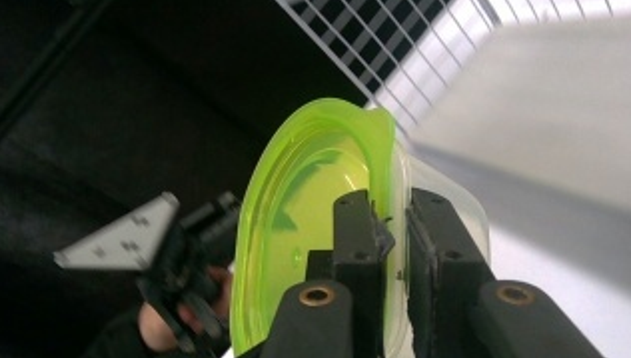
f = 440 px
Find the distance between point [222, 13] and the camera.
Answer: Looking through the camera, point [222, 13] is about 119.7 centimetres away.
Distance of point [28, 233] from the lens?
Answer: From where the picture was taken, point [28, 233] is about 110.1 centimetres away.
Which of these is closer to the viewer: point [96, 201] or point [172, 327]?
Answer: Of the two, point [96, 201] and point [172, 327], the one nearest the camera is point [172, 327].
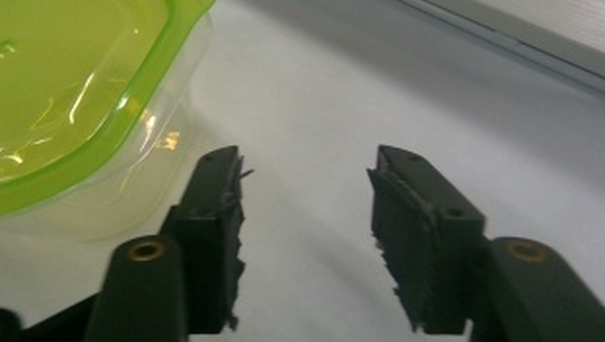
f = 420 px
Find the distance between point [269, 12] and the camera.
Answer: Looking through the camera, point [269, 12] is about 19.4 centimetres away.
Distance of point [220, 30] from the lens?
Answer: From where the picture was taken, point [220, 30] is about 19.0 centimetres away.
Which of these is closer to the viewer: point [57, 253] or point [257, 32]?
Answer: Of the two, point [57, 253] and point [257, 32], the one nearest the camera is point [57, 253].
